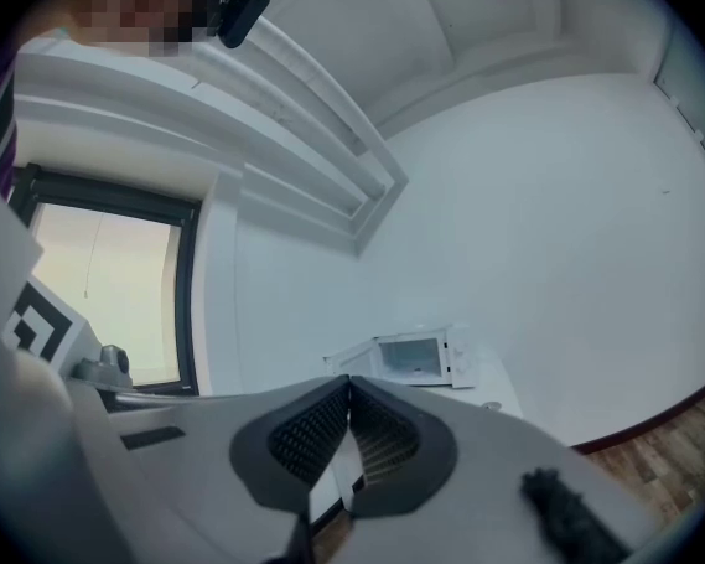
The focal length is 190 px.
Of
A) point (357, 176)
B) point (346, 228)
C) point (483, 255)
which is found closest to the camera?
point (483, 255)

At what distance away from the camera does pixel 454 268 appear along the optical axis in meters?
1.030

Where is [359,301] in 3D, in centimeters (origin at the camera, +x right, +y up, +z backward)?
(5.2, -13.8, -129.2)

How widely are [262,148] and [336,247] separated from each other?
0.742 m

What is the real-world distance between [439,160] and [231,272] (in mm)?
1423

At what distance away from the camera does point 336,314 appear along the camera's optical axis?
1063mm

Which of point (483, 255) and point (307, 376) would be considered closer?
point (307, 376)

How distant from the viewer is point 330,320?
1009 mm

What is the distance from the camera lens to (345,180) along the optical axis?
129.4 centimetres

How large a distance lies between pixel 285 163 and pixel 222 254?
684 millimetres

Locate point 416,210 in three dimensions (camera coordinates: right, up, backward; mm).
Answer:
(439, 489, -1192)

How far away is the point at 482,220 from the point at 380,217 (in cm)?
69.2

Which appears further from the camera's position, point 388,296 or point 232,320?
point 388,296

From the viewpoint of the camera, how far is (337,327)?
1037 millimetres

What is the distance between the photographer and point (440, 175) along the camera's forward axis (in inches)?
43.46

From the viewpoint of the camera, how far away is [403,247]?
123.0 centimetres

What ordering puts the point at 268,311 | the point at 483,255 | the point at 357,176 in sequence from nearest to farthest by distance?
the point at 268,311 → the point at 483,255 → the point at 357,176

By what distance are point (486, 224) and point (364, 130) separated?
854 millimetres

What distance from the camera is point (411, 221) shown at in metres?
1.204

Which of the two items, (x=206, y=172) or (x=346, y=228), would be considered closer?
(x=206, y=172)

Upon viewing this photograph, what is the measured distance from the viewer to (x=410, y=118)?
1.274m

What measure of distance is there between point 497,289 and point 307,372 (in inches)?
42.17

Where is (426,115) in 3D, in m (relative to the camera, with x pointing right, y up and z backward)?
(0.614, 1.359, -1.175)
